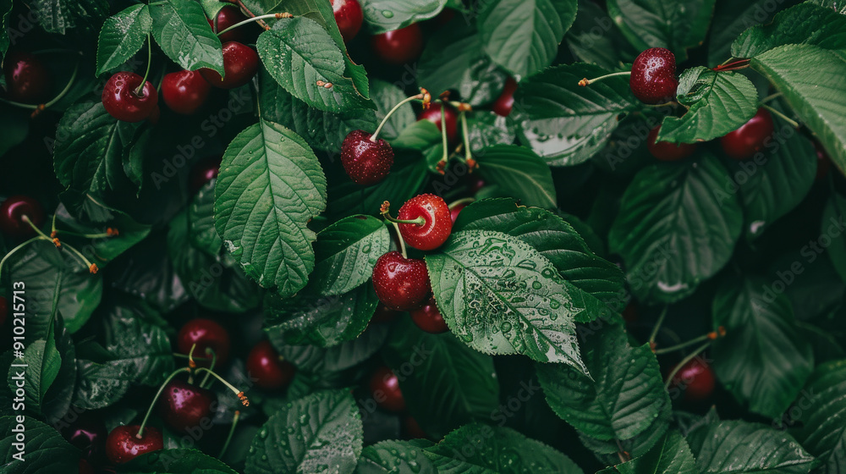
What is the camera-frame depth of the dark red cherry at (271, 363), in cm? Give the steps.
Opposite edges: (250, 350), (285, 387)
Real span across the view: about 2.3 cm
Apparent span = sqrt((285 - 250)^2 + (387 - 350)^2) = 51 px
Focal length: about 1140 px
Depth = focal length * real span / apparent span = 1140 * 2.3 / 51 = 51.4 cm
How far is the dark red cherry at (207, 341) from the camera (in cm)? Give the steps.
Opposite edges: (177, 341), (229, 341)
Real span across the view: about 2.4 cm
Apparent span = 229 - 177 = 52 px
Depth = focal length * real span / apparent span = 1140 * 2.4 / 52 = 52.6 cm
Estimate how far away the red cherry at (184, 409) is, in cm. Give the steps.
Opposite edges: (159, 404), (216, 404)
Real span across the view: about 2.5 cm
Apparent span = 216 - 159 = 57 px
Depth = focal length * real span / apparent span = 1140 * 2.5 / 57 = 50.0 cm
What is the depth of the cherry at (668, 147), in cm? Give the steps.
Opposite edges: (648, 133), (690, 155)
Real span across the view: about 2.1 cm
Apparent span = sqrt((690 - 648)^2 + (155 - 133)^2) = 47 px
Depth = focal length * real span / apparent span = 1140 * 2.1 / 47 = 50.9 cm
